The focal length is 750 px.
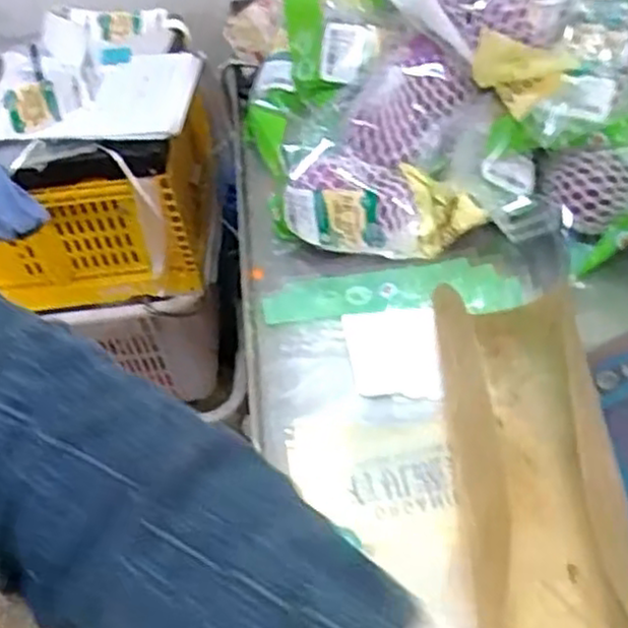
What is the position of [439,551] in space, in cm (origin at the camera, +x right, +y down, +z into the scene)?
(9.1, 17.1, 54.4)

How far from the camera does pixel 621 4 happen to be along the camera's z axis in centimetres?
67.2

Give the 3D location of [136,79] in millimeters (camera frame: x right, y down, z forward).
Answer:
(-268, -354, 1131)

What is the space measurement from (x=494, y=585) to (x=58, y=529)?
0.284 metres

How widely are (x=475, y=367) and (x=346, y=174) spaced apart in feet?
0.902

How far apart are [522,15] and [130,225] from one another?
2.069ft

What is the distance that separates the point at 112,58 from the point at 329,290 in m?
0.647

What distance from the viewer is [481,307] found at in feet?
2.346

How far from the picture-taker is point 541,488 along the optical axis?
560mm

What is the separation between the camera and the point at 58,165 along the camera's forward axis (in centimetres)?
102.1

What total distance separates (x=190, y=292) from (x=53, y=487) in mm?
903

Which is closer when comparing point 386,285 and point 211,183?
point 386,285

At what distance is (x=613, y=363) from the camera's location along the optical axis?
59.4 centimetres

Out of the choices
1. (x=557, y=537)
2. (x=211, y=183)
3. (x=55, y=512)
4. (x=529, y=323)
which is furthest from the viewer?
(x=211, y=183)

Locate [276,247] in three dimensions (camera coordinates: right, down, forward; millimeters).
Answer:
(-40, -72, 805)

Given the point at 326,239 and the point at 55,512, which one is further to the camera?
the point at 326,239

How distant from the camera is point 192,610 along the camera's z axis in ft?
0.707

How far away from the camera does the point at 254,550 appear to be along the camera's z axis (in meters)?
0.225

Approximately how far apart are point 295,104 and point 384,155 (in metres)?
0.182

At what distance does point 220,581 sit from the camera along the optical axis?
22.0 centimetres

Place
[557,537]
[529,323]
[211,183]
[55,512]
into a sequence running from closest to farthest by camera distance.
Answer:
[55,512] < [557,537] < [529,323] < [211,183]

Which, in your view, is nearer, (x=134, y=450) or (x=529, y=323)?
(x=134, y=450)

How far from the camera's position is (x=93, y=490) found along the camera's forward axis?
9.56 inches
